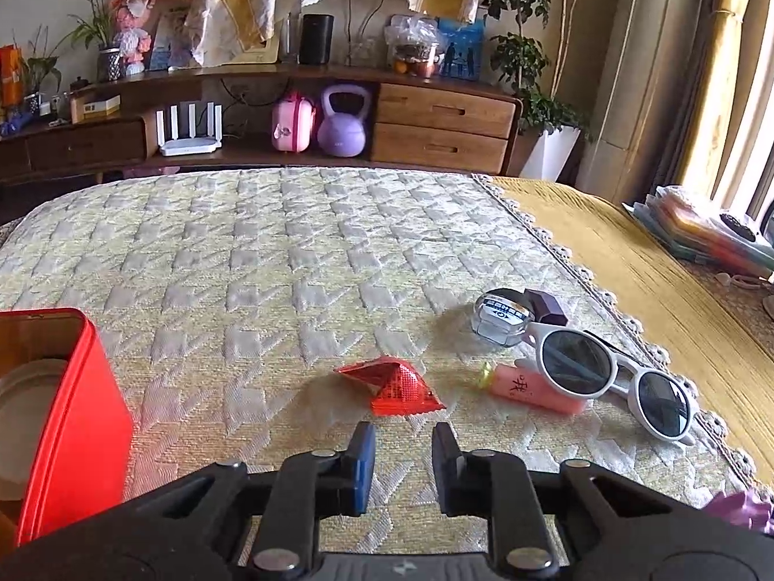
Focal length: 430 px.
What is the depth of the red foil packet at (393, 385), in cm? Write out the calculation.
Physical size ≈ 2.7 cm
Edge pixels: (371, 406), (413, 368)
Size in pixels = √((413 - 371)² + (406 - 368)²) = 57 px
Distance from the camera = focal length × physical size / size in pixels = 430 × 2.7 / 57 = 20.4 cm
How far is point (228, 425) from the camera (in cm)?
18.6
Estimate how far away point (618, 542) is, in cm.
5.6
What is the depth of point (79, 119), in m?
1.128
